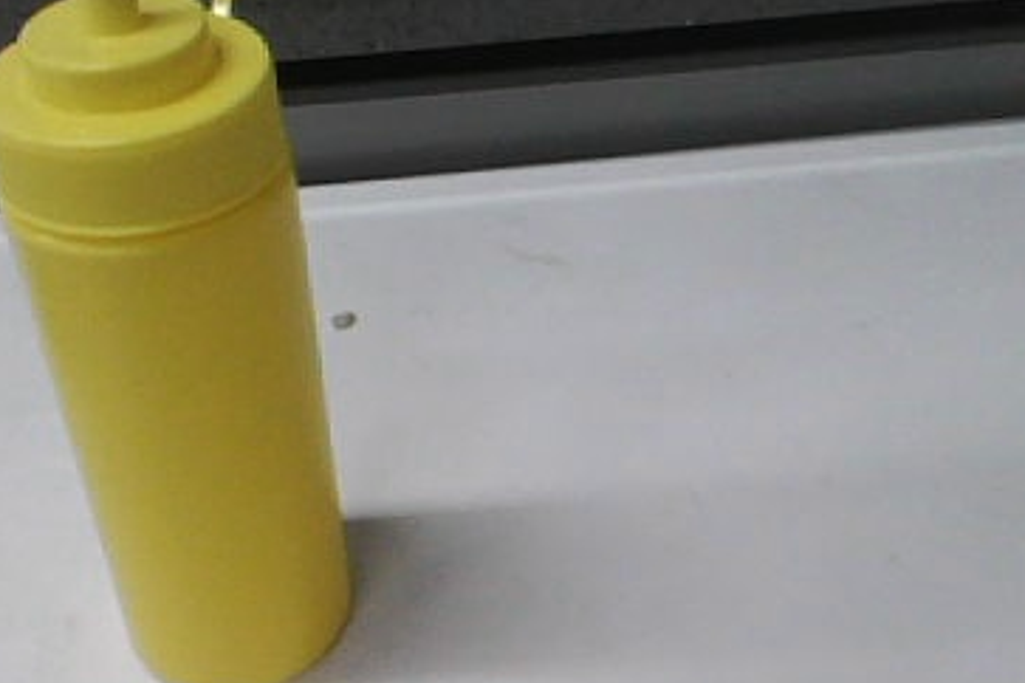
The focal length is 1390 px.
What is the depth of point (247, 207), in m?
0.28
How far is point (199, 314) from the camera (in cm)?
28.3
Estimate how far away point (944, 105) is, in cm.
54.6
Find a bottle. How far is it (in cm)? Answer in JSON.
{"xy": [131, 131], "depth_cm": 26.0}
